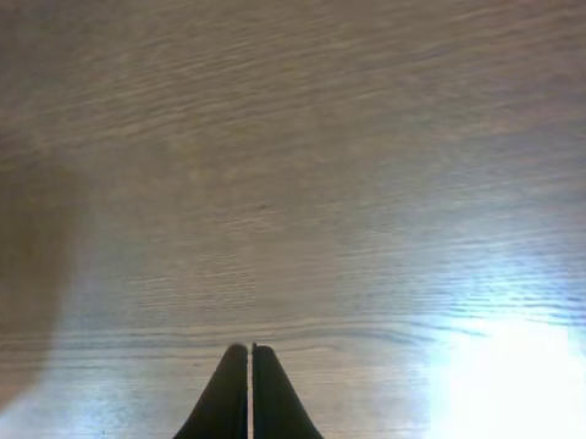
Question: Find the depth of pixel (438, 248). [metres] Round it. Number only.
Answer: 0.27

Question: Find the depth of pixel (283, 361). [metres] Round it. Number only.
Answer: 0.30

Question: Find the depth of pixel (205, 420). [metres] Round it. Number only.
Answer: 0.06

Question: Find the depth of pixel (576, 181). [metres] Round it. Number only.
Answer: 0.25

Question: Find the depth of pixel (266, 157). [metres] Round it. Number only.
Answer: 0.26

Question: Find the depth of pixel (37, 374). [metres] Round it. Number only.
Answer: 0.32

